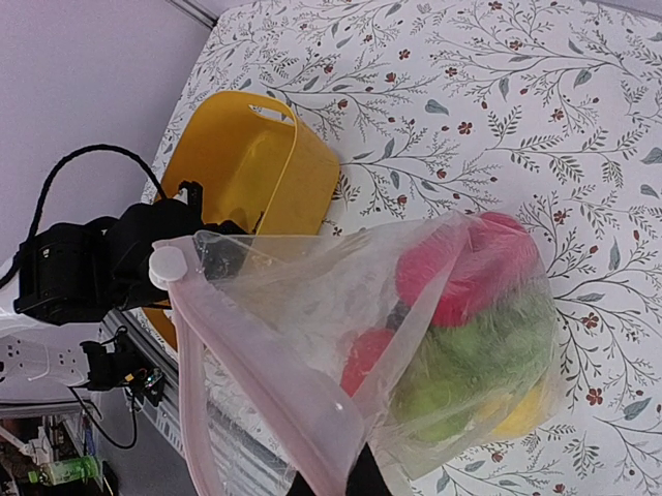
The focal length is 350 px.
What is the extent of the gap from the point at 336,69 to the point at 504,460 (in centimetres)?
53.3

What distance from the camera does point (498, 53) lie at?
1.141ft

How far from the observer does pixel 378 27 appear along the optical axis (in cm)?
44.0

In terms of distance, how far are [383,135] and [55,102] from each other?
0.631 m

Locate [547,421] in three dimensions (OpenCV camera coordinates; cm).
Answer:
(21.0, 17.1, 27.2)

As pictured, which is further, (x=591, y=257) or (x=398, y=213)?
(x=398, y=213)

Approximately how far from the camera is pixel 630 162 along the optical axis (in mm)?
262

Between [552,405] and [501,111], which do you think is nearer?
[552,405]

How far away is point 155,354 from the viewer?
58.8 cm

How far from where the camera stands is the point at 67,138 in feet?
1.810

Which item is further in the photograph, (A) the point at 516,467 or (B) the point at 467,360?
(A) the point at 516,467

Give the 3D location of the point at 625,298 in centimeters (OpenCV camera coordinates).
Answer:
(27.8, 4.9, 25.3)

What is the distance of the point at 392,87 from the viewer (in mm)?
414

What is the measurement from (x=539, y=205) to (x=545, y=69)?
0.164m

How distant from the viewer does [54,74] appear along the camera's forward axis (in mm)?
480

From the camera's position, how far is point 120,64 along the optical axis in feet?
1.928

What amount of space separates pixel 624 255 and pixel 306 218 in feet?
1.114

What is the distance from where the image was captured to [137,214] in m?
0.242

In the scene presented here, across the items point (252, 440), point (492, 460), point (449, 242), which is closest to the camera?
point (449, 242)

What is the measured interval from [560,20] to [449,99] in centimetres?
18.9

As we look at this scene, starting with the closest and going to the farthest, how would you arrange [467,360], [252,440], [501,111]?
[467,360], [501,111], [252,440]

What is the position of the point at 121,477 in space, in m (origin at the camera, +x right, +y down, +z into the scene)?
(-0.523, 0.575, 0.633)

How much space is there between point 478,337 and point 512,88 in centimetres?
28.4
